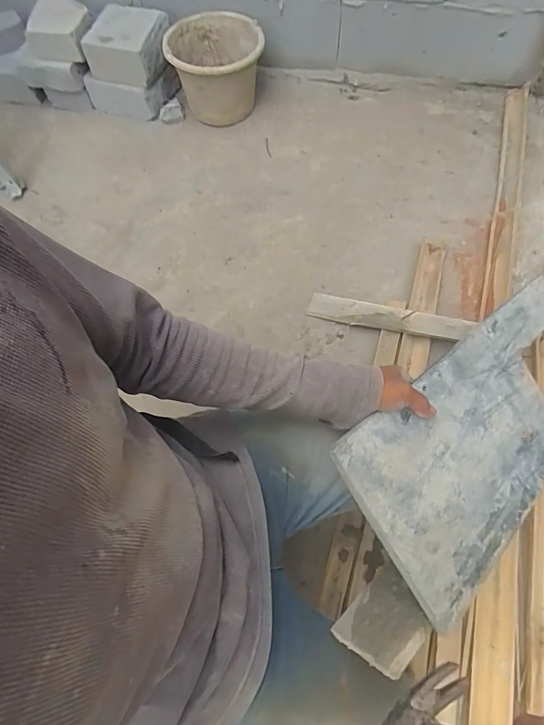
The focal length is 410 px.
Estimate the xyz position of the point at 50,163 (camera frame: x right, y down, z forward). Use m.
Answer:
(-0.705, -0.633, 1.331)

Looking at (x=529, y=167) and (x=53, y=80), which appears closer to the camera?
(x=529, y=167)

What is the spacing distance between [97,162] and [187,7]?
0.53 metres

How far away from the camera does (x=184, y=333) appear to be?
18.21 inches

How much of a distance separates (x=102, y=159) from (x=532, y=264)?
1.27 meters

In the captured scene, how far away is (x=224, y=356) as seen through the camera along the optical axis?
18.33 inches

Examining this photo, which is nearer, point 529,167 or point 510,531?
point 510,531

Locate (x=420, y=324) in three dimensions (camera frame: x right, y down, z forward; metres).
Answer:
(0.332, -0.083, 0.909)

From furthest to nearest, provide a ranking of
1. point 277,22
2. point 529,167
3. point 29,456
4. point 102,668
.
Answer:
point 277,22
point 529,167
point 102,668
point 29,456

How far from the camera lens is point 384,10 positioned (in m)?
1.17

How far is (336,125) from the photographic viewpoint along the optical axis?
125.2cm

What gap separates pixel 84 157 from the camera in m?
1.31

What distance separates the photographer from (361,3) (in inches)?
45.71

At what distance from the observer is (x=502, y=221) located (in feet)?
3.41

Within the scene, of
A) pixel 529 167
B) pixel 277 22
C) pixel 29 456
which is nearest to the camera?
pixel 29 456

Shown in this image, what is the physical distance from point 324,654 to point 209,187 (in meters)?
1.13

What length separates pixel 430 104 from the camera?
1270 mm

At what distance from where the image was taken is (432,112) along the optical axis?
1.26 m

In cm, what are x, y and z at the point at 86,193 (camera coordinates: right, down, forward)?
(-55.5, -50.7, 125.0)

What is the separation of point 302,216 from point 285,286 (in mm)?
230

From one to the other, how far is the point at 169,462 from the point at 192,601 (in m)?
0.14

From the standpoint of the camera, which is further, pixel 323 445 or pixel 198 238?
pixel 198 238

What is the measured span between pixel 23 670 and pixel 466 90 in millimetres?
1603
